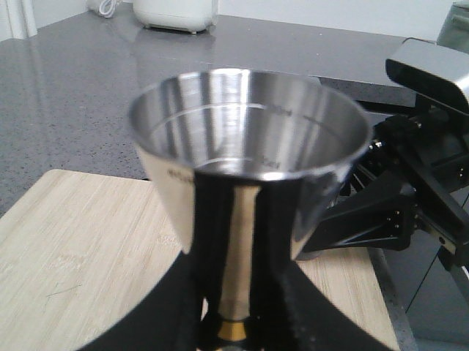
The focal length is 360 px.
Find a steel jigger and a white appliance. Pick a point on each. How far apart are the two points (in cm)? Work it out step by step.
Steel jigger: at (248, 153), depth ≈ 10.2 cm
White appliance: at (191, 16), depth ≈ 90.2 cm
Difference across the image ≈ 37.4 cm
Depth difference = 90.2 - 10.2 = 80.0 cm
Straight-line distance = sqrt(difference across the image^2 + depth difference^2) = sqrt(37.4^2 + 80.0^2) = 88.3 cm
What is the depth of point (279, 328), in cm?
6.8
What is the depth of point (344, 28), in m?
1.241
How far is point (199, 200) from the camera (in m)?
0.059
